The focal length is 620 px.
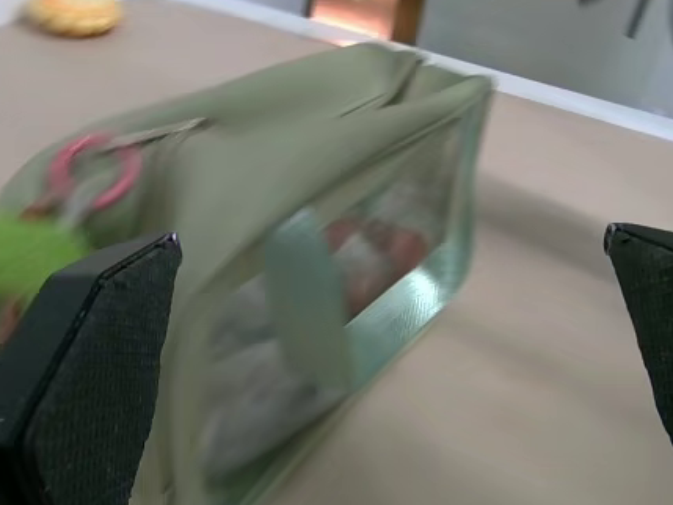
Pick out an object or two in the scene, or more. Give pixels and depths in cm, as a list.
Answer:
- pink clasp (98, 156): 17.4 cm
- pouch (309, 201): 19.5 cm

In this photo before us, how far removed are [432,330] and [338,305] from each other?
17.1 cm

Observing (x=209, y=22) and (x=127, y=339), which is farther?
(x=209, y=22)

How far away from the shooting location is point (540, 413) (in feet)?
1.065

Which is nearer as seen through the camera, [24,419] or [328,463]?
[24,419]

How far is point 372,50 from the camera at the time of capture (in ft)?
1.015

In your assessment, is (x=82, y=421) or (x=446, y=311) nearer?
(x=82, y=421)

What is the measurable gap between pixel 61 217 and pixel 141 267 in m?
0.095

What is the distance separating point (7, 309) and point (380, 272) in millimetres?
163

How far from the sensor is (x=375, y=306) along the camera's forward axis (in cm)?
29.6

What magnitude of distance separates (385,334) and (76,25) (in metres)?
0.578

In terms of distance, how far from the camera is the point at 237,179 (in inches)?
7.07

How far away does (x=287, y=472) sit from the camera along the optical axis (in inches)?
10.80

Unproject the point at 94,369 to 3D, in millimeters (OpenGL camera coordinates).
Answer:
(-27, -13, -70)

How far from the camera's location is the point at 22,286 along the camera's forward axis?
16.3cm

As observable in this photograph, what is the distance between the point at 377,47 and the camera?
12.28 inches

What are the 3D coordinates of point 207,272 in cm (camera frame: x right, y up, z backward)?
(-3.4, -0.5, -16.5)

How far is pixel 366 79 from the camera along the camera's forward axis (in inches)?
11.37
